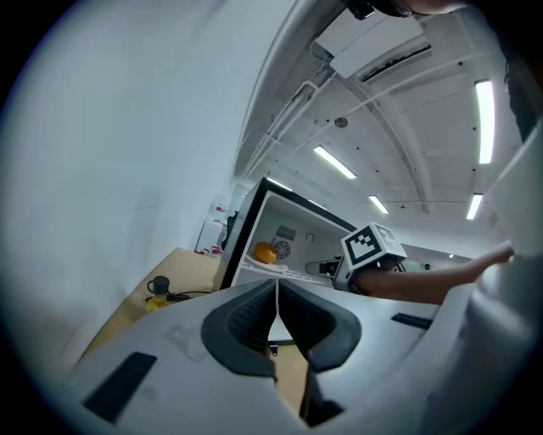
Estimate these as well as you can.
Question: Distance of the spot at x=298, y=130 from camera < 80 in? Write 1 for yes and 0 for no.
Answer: 0

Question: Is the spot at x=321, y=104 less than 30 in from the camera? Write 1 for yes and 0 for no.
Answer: 0

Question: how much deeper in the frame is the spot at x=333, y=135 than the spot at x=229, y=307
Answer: 92.3 in

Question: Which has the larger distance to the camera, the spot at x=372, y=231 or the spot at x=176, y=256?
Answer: The spot at x=176, y=256

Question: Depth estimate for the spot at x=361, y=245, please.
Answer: 7.0 in

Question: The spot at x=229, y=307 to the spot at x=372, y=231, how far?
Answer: 8.4 in

